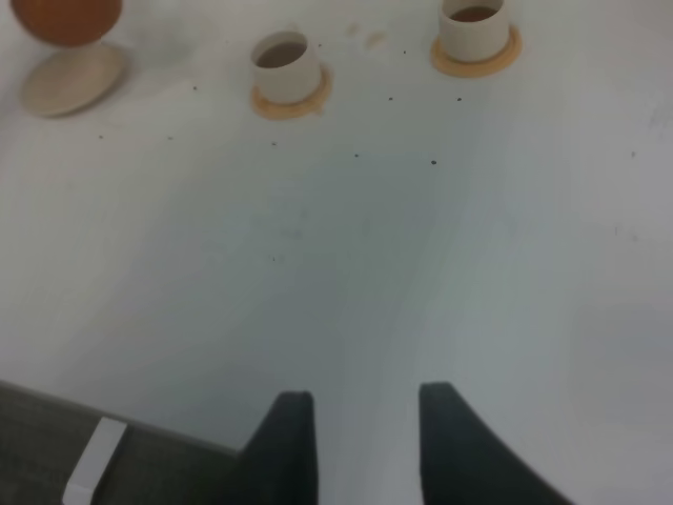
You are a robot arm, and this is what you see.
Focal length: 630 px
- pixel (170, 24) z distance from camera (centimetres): 65.5
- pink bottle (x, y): no pink bottle in this image
